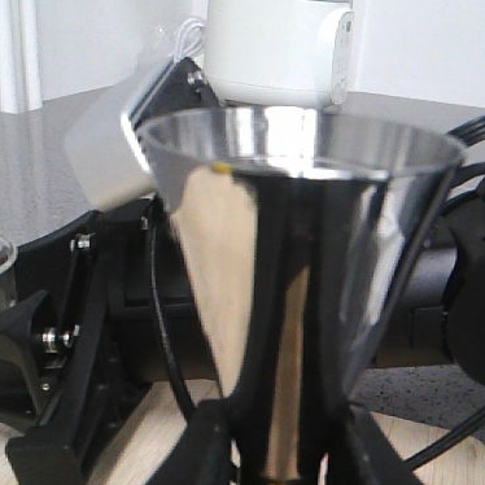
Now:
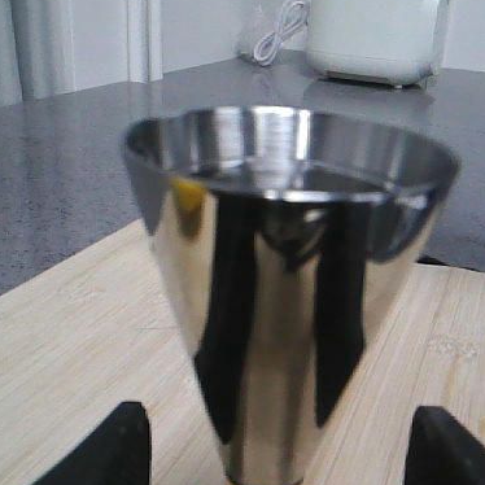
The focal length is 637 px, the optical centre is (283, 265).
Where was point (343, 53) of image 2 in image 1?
[240, 81]
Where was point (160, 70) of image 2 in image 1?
[38, 99]
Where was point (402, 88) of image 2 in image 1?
hidden
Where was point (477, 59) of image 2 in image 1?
[389, 82]
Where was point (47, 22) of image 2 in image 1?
out of view
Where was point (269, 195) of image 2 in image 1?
moved
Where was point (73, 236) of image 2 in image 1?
out of view
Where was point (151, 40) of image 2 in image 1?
[26, 67]
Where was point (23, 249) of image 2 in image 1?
out of view
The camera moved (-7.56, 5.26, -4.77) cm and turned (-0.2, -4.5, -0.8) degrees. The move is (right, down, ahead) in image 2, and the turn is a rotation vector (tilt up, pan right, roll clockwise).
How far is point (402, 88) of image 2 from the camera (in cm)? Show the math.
In image 1: hidden, so can't triangulate
Depth ≈ 100.4 cm
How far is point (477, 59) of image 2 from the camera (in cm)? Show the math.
In image 1: (389, 82)
Lens distortion: small
With the camera's turn undone = (389, 82) rotated by (0.2, 4.5, 0.8) degrees = (444, 78)
Parallax in x = 444 − 477 = -33 px
Pixels from centre = 444 − 283 = 161 px
Depth = (focal length × move right − pixels from centre × move ahead) / parallax = (637 × (-7.56) − 161 × (-4.77)) / (-33) = (-4815.72 − (-767.97)) / (-33) = -4047.75 / (-33) = 122.7 cm
